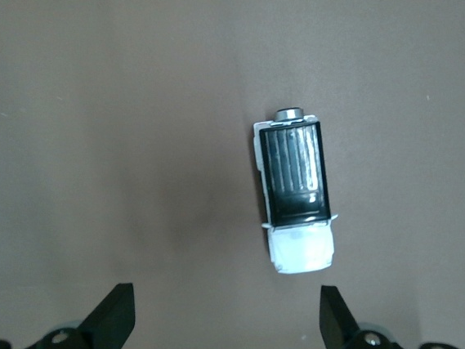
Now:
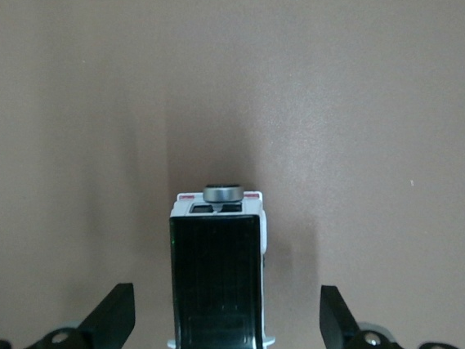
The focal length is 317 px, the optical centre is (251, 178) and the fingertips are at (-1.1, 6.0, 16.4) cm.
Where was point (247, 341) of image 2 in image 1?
[320, 208]
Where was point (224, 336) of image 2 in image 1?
[302, 208]
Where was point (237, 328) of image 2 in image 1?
[311, 201]
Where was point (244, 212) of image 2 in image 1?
[309, 121]
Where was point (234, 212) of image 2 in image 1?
[301, 122]
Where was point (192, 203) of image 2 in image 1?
[269, 124]
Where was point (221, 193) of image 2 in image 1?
[289, 113]
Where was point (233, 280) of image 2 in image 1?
[304, 167]
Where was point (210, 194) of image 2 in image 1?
[280, 116]
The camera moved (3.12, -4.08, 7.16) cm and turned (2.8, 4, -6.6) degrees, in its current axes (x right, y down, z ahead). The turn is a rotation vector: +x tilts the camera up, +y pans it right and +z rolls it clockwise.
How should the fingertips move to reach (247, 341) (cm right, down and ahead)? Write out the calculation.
Match in image 1: (320, 208)
Lens distortion: small
Without the rotation = (320, 208) rotated by (-2.8, -4, 6.6) degrees = (293, 230)
Disparity in y = 230 - 341 = -111 px
Pixels from centre = 230 - 178 = 52 px
Depth = (focal length * move down - pixels from centre * move ahead) / disparity = (317 * (-4.08) - 52 * 7.16) / (-111) = (-1293.36 - 372.32) / (-111) = -1665.68 / (-111) = 15.0 cm
Right of the camera = (x - centre x) * depth / focal length = (247 - 251) * 15.0 / 317 = -0.2 cm
Down from the camera = (y - centre y) * depth / focal length = (341 - 178) * 15.0 / 317 = 7.7 cm
From the fingertips = (right, down, depth) - fingertips = (-0.2, 7.7, 15.0) - (-1.1, 6.0, 16.4) = (0.9, 1.7, -1.4) cm
Would closing now pinch that exact spot? maybe
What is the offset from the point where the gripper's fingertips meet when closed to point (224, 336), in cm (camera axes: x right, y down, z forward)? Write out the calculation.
Match in image 1: (302, 208)
Lens distortion: small
Without the rotation = (302, 208) rotated by (-2.8, -4, 6.6) degrees = (275, 228)
Disparity in y = 228 - 336 = -108 px
Pixels from centre = 228 - 178 = 50 px
Depth = (focal length * move down - pixels from centre * move ahead) / disparity = (317 * (-4.08) - 50 * 7.16) / (-108) = (-1293.36 - 358) / (-108) = -1651.36 / (-108) = 15.3 cm
Right of the camera = (x - centre x) * depth / focal length = (224 - 251) * 15.3 / 317 = -1.3 cm
Down from the camera = (y - centre y) * depth / focal length = (336 - 178) * 15.3 / 317 = 7.6 cm
From the fingertips = (right, down, depth) - fingertips = (-1.3, 7.6, 15.3) - (-1.1, 6.0, 16.4) = (-0.2, 1.6, -1.1) cm
Would closing now pinch that exact spot? maybe
